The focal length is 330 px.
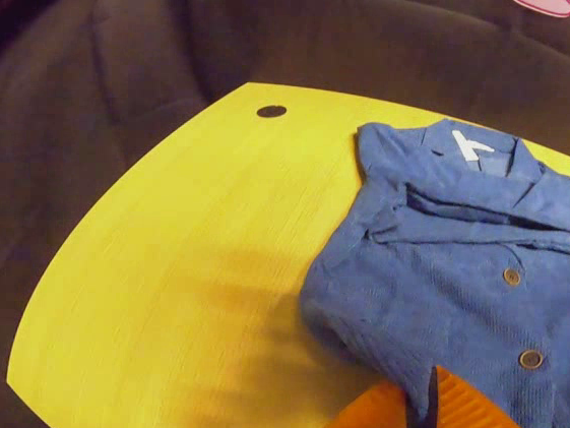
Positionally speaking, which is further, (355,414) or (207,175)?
(207,175)

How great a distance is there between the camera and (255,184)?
43.7 centimetres

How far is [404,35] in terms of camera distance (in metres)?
0.47

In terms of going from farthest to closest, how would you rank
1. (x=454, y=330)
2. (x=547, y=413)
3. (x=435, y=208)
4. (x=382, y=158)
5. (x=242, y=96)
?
(x=242, y=96) → (x=382, y=158) → (x=435, y=208) → (x=454, y=330) → (x=547, y=413)

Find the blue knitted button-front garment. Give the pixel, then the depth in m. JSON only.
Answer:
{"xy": [482, 294], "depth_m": 0.255}

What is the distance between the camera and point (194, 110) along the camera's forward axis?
2.733ft

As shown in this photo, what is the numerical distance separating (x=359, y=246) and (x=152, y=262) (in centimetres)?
23.9

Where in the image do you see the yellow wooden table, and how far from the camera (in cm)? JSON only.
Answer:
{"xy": [177, 313], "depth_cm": 30.5}

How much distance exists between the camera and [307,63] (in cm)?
60.6

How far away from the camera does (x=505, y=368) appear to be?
19.6 cm

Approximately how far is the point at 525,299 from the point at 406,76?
500 millimetres

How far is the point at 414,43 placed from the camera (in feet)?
1.57

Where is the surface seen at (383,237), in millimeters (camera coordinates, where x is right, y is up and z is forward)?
(103, -27, 327)

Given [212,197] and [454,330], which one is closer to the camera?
[454,330]

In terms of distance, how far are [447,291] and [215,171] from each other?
361 mm

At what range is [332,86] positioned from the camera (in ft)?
2.07

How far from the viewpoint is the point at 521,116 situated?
0.48 metres

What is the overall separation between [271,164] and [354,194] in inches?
5.42

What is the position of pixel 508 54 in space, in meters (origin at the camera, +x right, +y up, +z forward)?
(0.336, 0.342, 0.405)
